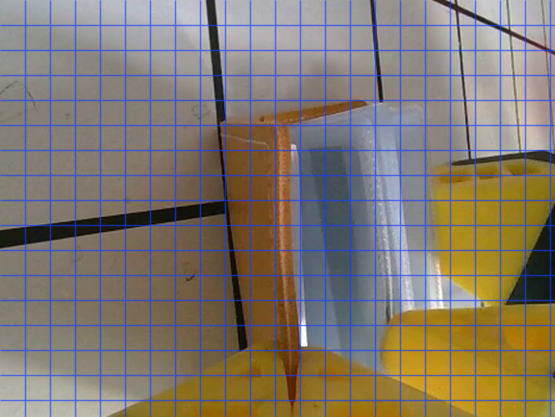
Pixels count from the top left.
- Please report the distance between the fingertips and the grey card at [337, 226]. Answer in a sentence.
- The straight-line distance between the gripper tips and the grey card at [337, 226] is 37 millimetres.
